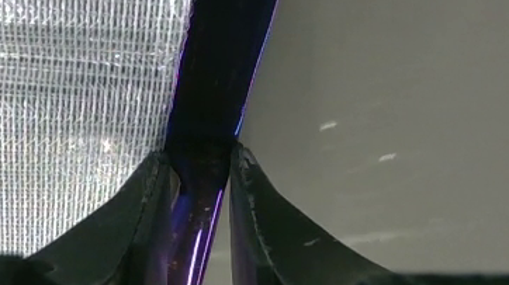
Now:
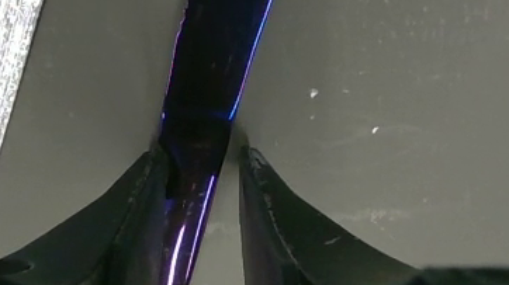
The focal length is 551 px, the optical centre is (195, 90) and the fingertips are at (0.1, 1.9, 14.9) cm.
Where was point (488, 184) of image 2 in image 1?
[492, 205]
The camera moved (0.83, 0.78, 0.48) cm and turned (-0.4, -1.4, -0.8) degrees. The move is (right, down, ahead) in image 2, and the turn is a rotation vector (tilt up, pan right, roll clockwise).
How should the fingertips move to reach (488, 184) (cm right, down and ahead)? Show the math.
In image 1: (492, 205)
Lens distortion: small
With the camera's turn undone = (492, 205) rotated by (0.4, 1.4, 0.8) degrees = (508, 207)
Parallax in y = 207 − 184 = 23 px
Pixels from centre = 207 − 90 = 117 px
Depth = (focal length × move down − pixels from centre × move ahead) / parallax = (551 × 0.78 − 117 × 0.48) / 23 = (429.78 − 56.16) / 23 = 373.62 / 23 = 16.2 cm
Right of the camera = (x − centre x) × depth / focal length = (488 − 195) × 16.2 / 551 = 8.6 cm
Down from the camera = (y − centre y) × depth / focal length = (184 − 90) × 16.2 / 551 = 2.8 cm
Offset = (right, down, depth) − fingertips = (8.6, 2.8, 16.2) − (0.1, 1.9, 14.9) = (8.5, 0.9, 1.3) cm
Between the fingers? no
